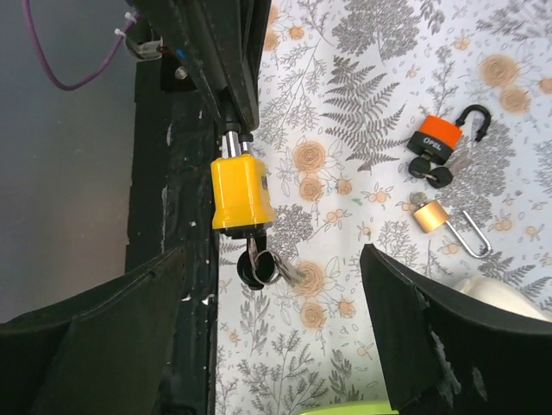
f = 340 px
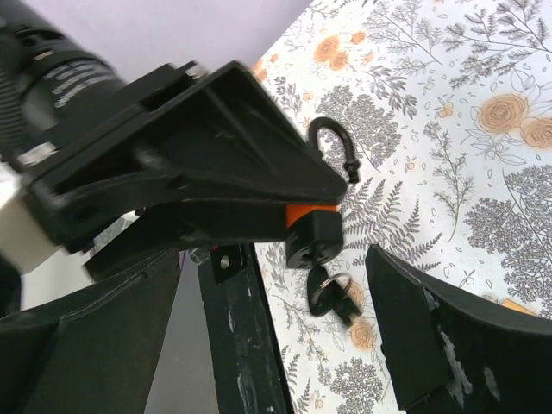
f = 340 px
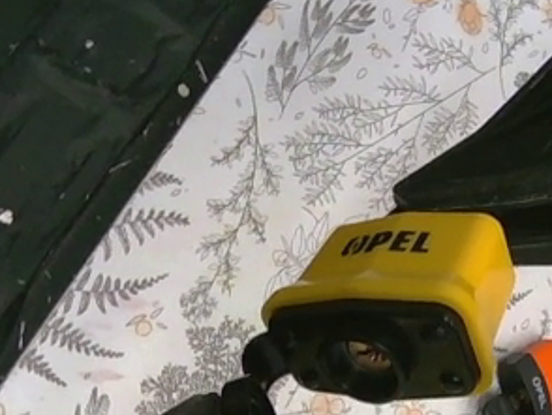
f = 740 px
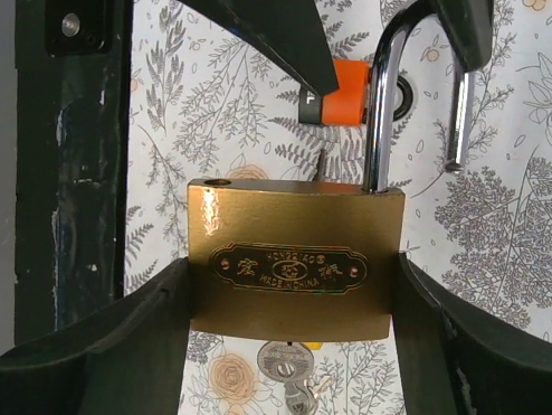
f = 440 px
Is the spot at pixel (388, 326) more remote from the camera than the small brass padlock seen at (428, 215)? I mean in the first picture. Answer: no
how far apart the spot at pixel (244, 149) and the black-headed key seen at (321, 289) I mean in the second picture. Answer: 7.1 centimeters
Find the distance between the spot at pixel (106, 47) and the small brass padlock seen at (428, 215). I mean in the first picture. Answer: 52.0 centimeters
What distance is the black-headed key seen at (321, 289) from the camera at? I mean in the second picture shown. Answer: 15.3 centimeters
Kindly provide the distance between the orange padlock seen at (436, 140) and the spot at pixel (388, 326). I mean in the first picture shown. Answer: 30.7 centimeters
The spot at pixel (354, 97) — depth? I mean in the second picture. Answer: 44.3 centimeters
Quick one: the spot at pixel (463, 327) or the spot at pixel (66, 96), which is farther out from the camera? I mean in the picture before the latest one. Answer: the spot at pixel (66, 96)
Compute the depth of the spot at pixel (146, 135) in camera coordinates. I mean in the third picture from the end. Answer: 12.8 centimeters
